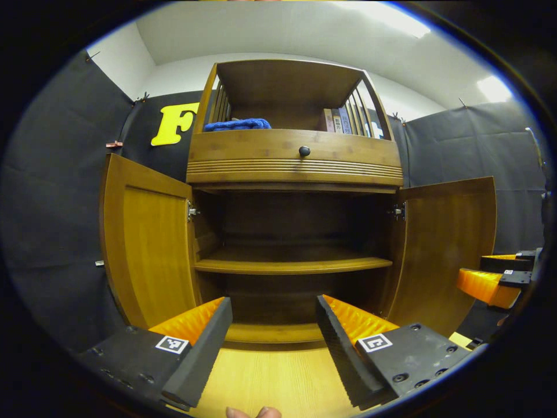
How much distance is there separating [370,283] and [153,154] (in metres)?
1.230

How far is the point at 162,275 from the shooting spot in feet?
0.822

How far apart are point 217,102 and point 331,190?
55.9 cm

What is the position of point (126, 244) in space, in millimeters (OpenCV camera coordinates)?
(-184, 49, 166)

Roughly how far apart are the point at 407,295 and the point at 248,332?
0.503 m

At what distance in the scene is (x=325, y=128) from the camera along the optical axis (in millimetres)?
699

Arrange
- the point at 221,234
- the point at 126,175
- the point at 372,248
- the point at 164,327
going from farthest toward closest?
the point at 221,234, the point at 372,248, the point at 126,175, the point at 164,327

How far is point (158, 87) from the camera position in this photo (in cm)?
86.8

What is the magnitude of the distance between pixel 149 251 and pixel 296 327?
55.9 centimetres

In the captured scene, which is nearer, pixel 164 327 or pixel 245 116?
pixel 164 327

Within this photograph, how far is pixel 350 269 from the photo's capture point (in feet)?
1.393

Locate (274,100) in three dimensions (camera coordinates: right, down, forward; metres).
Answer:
(-0.016, -0.594, 0.759)

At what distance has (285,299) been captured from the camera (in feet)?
2.453

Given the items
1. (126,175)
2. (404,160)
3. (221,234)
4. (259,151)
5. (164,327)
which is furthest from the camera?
(404,160)

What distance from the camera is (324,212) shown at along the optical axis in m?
0.789

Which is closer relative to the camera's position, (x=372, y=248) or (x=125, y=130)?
(x=372, y=248)

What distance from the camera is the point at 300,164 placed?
42.3 cm

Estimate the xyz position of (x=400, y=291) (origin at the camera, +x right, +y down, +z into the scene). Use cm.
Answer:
(32.3, 24.2, 36.5)

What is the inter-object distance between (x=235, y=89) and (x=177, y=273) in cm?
83.0

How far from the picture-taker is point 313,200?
78.8 centimetres

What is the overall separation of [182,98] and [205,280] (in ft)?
3.836

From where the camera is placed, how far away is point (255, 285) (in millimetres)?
767
